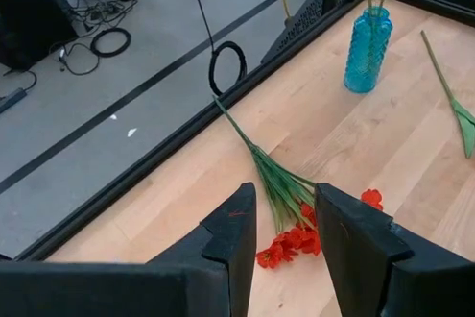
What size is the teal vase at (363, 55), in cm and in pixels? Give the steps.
Physical span ≈ 13.8 cm
Opposite edges: (353, 91), (378, 8)
Span in pixels = √((378 − 353)² + (91 − 8)²) = 87 px
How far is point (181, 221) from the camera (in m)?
0.429
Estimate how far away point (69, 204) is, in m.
1.487
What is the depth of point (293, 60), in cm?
59.7
